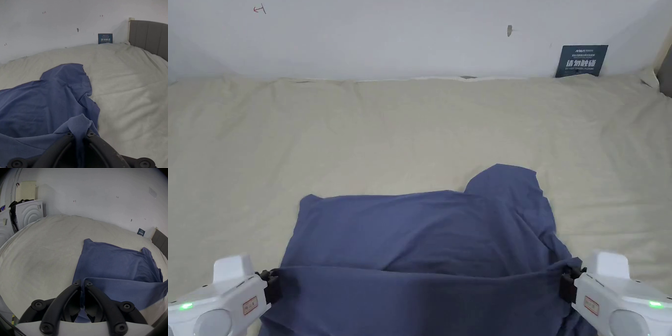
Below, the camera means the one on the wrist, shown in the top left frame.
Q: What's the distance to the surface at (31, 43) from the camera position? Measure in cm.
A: 85 centimeters.
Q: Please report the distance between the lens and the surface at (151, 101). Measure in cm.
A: 23 centimeters.
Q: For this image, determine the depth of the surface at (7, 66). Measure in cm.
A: 68 centimeters.
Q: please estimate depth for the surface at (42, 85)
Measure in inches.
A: 13 inches.
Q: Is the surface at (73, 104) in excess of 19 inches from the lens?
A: No.
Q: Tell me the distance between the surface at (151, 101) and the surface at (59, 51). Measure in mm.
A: 758 millimeters.
